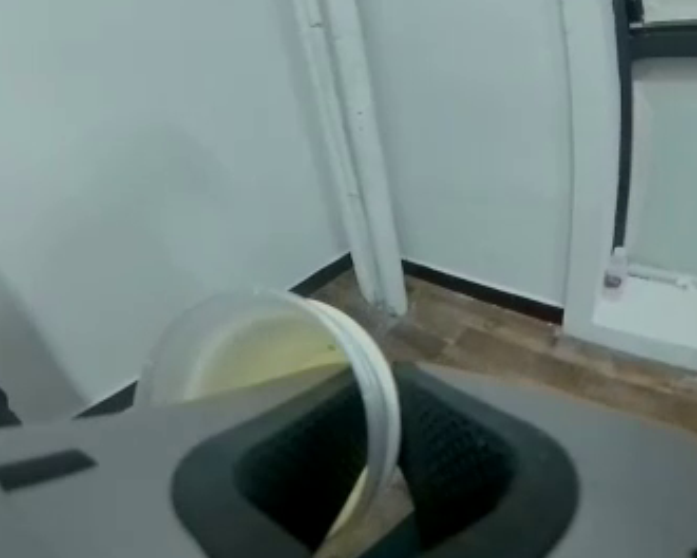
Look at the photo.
Operator: The spot at (410, 394) closer than 5.4 centimetres to the lens? Reply YES or NO.
Robot: NO.
Operator: Find the depth of the spot at (267, 129). Use centimetres. Digits only.
Robot: 116.1
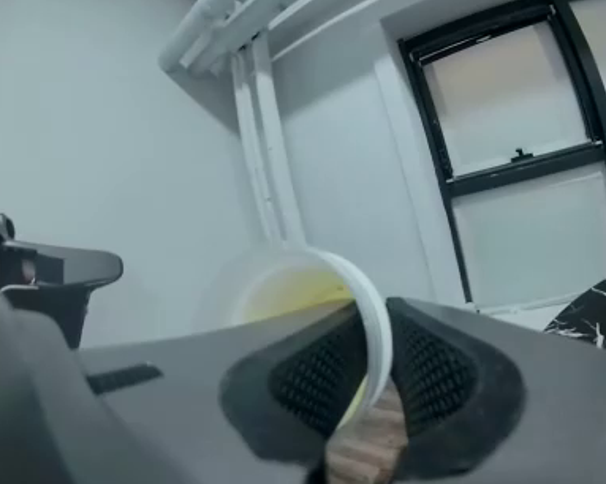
Operator: The spot at (416, 3) closer than 30 centimetres to the lens? Reply YES or NO.
Robot: NO.
Operator: Find the depth of the spot at (244, 171). Use centimetres. Digits only.
Robot: 158.7
